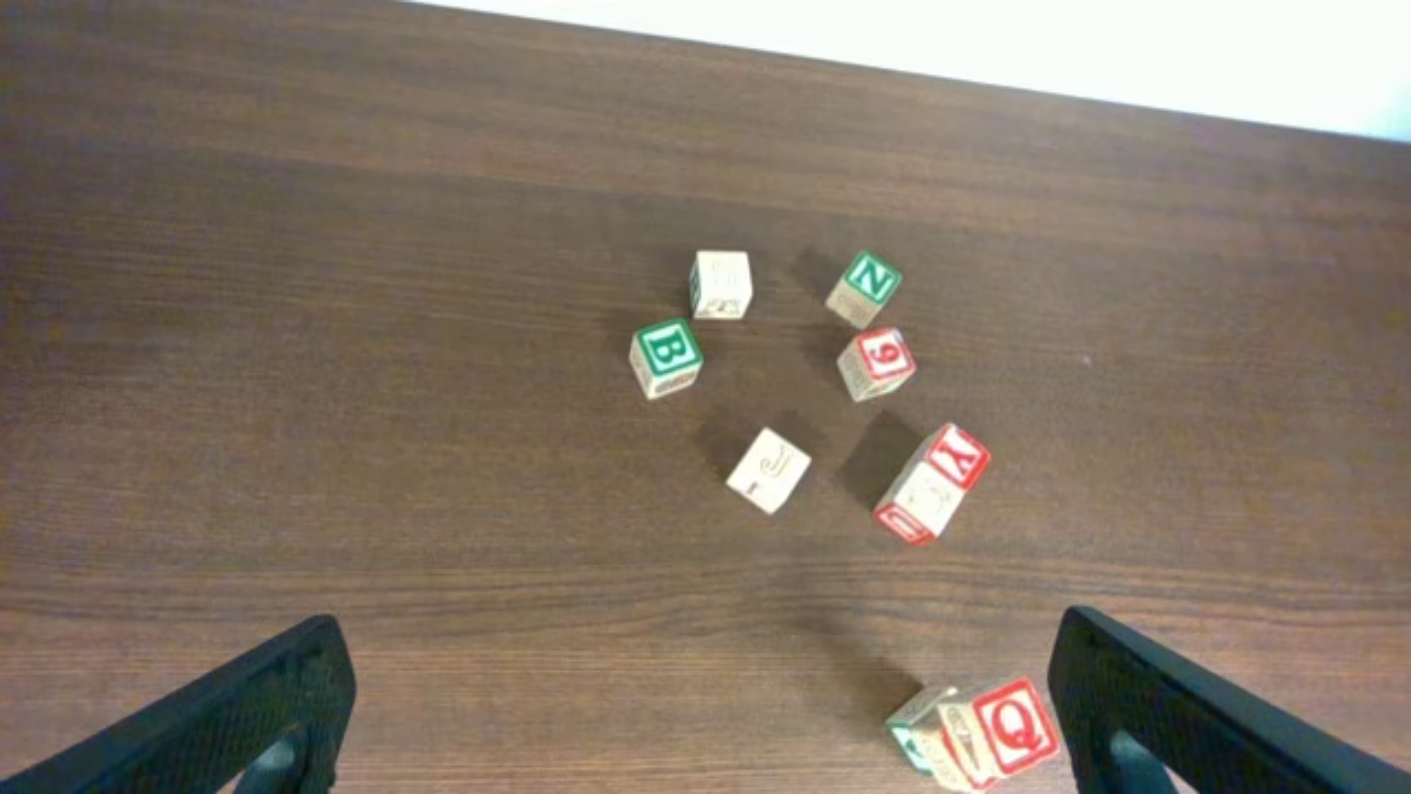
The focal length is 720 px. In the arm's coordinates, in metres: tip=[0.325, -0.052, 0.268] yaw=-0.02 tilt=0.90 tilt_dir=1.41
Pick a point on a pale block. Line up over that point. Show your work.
Pale block: at (766, 475)
Where the gripper would land: (603, 704)
Gap right in the picture ≈ 0.076 m
Gap up in the picture ≈ 0.112 m
Picture right, in the arm's axes = (cos(yaw), sin(yaw)) = (cos(-0.02), sin(-0.02)) = (1.000, -0.020)
Picture up, in the arm's axes = (-sin(yaw), cos(yaw)) = (0.020, 1.000)
Move = gap right × picture right + gap up × picture up = 0.076 × (1.000, -0.020) + 0.112 × (0.020, 1.000) = (0.078, 0.110) m
New position = tip + move = (0.325, -0.052) + (0.078, 0.110) = (0.403, 0.058) m
Distance to move = √(0.078² + 0.110²) = 0.135 m
Lined up before the move (within 0.02 m)? 0.135 ≥ 0.02, so no
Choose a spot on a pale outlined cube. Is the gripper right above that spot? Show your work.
Pale outlined cube: at (664, 353)
Where the gripper would land: (603, 704)
Gap right in the picture ≈ 0.019 m
Gap up in the picture ≈ 0.177 m
Picture right, in the arm's axes = (cos(yaw), sin(yaw)) = (cos(-0.02), sin(-0.02)) = (1.000, -0.020)
Picture up, in the arm's axes = (-sin(yaw), cos(yaw)) = (0.020, 1.000)
Move = gap right × picture right + gap up × picture up = 0.019 × (1.000, -0.020) + 0.177 × (0.020, 1.000) = (0.023, 0.177) m
New position = tip + move = (0.325, -0.052) + (0.023, 0.177) = (0.348, 0.125) m
Distance to move = √(0.023² + 0.177²) = 0.178 m
Lined up (within 0.02 m)? 0.178 ≥ 0.02, so no
